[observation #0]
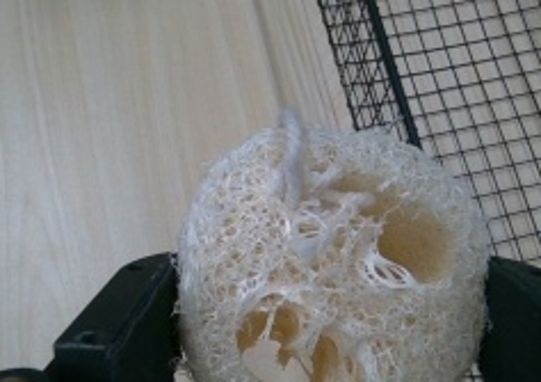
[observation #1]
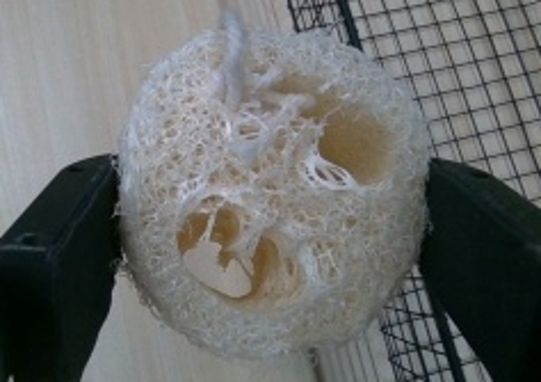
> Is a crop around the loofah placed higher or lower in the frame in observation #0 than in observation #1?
Lower.
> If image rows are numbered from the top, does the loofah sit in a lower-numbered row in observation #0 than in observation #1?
No.
